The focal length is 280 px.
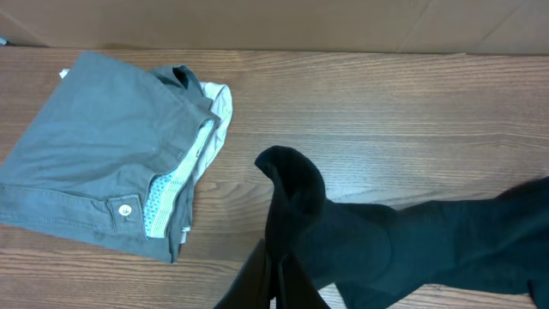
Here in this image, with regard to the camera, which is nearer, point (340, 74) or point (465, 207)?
point (465, 207)

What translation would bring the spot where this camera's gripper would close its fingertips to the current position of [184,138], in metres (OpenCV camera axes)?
(-0.130, -0.057, 0.301)

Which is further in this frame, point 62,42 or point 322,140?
point 62,42

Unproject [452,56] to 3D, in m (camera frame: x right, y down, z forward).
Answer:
(0.332, -0.185, 0.518)

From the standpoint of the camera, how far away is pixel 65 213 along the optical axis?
36.1 centimetres

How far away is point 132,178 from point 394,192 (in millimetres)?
399

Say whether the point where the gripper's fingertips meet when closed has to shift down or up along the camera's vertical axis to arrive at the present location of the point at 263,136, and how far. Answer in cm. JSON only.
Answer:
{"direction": "up", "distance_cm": 6.5}

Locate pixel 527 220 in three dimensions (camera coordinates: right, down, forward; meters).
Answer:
(0.370, 0.095, 0.404)

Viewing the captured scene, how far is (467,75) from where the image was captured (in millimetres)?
507

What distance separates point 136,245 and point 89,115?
0.660 ft

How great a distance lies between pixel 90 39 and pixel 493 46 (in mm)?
739

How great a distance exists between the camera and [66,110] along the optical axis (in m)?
0.41

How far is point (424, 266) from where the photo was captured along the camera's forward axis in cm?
39.0

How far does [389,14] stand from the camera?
0.43m

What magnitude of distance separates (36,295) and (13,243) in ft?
0.31

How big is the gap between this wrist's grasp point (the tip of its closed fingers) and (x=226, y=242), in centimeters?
37.5

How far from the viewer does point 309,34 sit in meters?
0.48

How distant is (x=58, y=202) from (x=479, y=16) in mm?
664

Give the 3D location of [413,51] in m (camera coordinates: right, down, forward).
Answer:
(0.261, -0.194, 0.522)

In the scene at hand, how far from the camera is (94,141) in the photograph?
400 mm

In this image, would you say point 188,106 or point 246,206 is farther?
point 246,206

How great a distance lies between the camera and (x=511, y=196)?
0.45m

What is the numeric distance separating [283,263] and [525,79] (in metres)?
0.65

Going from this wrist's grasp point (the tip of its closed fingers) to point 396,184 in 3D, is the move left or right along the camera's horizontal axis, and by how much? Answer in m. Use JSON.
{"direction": "right", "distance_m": 0.203}

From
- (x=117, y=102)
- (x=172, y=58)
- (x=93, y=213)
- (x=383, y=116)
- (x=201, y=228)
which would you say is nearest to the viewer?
(x=93, y=213)

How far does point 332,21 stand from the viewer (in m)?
0.45

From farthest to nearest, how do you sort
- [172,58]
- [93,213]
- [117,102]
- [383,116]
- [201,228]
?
[172,58] → [383,116] → [201,228] → [117,102] → [93,213]
